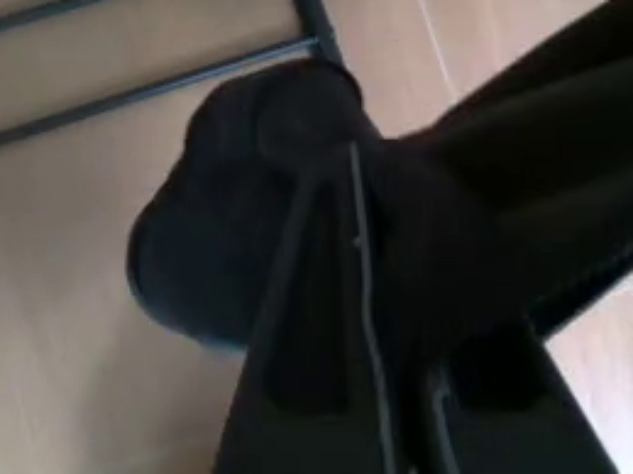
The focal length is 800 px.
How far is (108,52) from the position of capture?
1231 millimetres

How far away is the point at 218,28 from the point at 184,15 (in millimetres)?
56

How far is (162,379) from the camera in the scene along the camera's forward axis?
1.210 metres

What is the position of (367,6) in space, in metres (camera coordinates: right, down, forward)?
(0.081, -0.372, 1.286)

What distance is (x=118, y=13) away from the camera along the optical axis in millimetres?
1237

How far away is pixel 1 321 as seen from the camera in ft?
3.900

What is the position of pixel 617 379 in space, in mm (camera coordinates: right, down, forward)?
(474, 225, 1284)

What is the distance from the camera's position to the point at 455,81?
4.240 feet

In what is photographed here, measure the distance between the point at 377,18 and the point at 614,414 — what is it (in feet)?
2.400

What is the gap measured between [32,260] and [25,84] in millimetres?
268

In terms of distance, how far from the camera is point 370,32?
1.283 metres

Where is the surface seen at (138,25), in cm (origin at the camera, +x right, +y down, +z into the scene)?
(-27.8, -32.9, 123.9)

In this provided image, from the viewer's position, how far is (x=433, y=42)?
1293 millimetres

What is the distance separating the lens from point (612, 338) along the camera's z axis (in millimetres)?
1288

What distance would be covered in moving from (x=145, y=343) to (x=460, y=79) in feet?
2.112

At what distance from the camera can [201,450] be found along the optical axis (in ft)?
3.961

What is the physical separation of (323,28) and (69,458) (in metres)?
0.748
